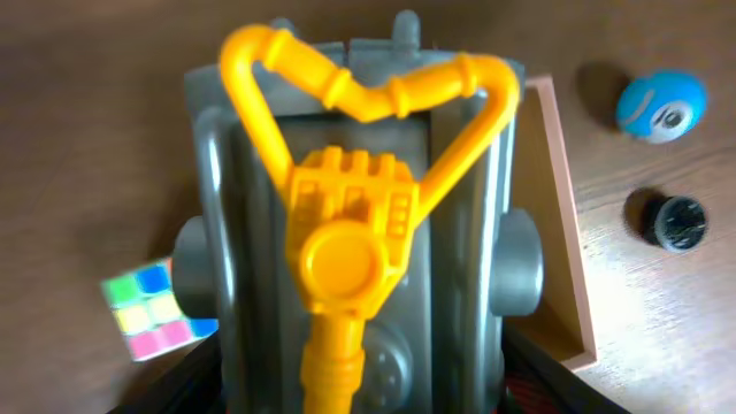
What depth does the camera see the spot at (56,112) at? I need it in cm. A rough figure will do. Tell me briefly. -> Measured from the camera, the spot at (56,112) is 27 centimetres away.
How much farther off is the spot at (152,158) than the spot at (484,274)? I need it in cm. A rough figure will do. Tell me briefly. -> Relative to the spot at (484,274), the spot at (152,158) is further back by 21 centimetres.
the camera and the spot at (71,317) less than 20 centimetres apart? -> No
Straight-line distance, the spot at (235,222) to the spot at (484,274)? I need it in cm. A rough figure will do. Tell me briefly. -> distance from the spot at (235,222) to the spot at (484,274) is roughly 5 centimetres
Estimate how far from the lens the spot at (160,81) is. I need it in cm. A rough figure will do. Tell me briefly. -> In this image, the depth of the spot at (160,81) is roughly 28 centimetres.
